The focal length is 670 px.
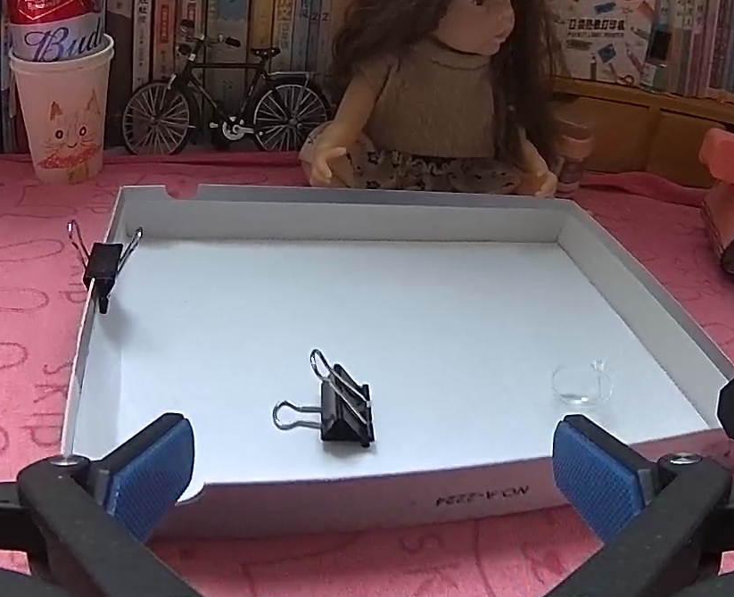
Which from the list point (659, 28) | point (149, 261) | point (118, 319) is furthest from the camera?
point (659, 28)

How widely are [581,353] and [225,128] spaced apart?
1.093 ft

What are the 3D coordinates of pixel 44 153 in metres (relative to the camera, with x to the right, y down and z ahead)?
(-0.235, -0.102, 0.435)

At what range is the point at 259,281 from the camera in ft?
1.22

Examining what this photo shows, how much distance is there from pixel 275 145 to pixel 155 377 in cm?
28.9

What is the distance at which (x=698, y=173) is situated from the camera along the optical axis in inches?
23.50

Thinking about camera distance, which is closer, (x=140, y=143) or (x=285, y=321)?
(x=285, y=321)

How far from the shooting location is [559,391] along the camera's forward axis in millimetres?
322

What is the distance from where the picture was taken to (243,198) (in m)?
0.40

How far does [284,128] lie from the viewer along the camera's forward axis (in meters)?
0.53

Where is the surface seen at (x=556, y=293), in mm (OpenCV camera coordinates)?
(118, -3, 407)

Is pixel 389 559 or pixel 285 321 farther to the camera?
pixel 285 321

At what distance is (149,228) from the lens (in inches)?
15.41

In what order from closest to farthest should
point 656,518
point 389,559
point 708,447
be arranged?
point 656,518 < point 389,559 < point 708,447

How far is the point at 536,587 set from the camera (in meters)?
0.23

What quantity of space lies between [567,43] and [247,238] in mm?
338

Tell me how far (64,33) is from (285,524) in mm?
346

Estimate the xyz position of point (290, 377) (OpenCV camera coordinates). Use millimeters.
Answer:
(-36, 37, 307)

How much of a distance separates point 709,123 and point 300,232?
1.423 ft

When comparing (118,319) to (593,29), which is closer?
(118,319)

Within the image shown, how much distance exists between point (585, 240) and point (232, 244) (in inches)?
9.13

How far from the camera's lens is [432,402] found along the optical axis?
0.31 m

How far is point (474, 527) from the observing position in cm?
24.7
